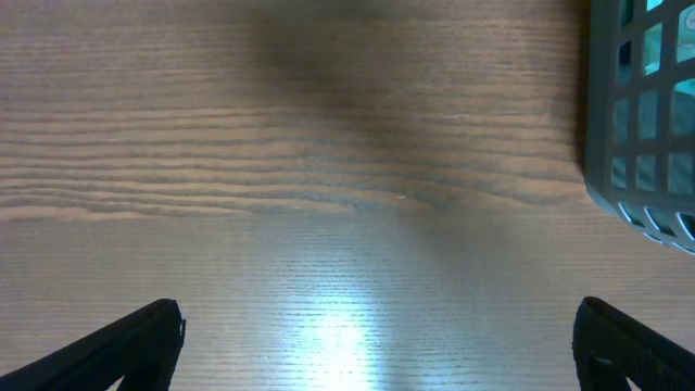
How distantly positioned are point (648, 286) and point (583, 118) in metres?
0.144

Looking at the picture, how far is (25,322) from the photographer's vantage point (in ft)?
0.890

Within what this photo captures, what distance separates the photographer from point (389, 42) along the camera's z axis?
0.868 feet

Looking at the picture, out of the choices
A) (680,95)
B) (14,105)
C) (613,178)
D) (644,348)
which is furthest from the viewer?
(14,105)

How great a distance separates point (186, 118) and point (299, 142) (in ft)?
0.286

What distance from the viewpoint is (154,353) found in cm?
8.4

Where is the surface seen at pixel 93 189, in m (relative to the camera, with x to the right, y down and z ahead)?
(-0.196, -0.005, 0.266)

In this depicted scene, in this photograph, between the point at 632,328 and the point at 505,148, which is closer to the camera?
the point at 632,328

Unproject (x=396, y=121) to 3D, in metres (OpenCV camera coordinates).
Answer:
(0.035, -0.057, 0.268)

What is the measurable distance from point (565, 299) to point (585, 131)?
0.434 ft

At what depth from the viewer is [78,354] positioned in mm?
64

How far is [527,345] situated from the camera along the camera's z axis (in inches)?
10.99

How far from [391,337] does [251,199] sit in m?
0.153

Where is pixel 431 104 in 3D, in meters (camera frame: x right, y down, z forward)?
(0.062, -0.069, 0.268)

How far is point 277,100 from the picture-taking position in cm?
26.5

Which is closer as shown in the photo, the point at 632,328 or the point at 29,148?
the point at 632,328

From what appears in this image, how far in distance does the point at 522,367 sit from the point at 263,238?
231mm

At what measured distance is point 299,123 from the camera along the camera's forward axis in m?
0.267

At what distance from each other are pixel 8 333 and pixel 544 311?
1.379ft

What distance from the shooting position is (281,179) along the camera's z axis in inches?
10.57

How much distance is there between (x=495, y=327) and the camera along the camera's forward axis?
278 mm

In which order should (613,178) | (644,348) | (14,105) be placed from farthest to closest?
(14,105) → (613,178) → (644,348)
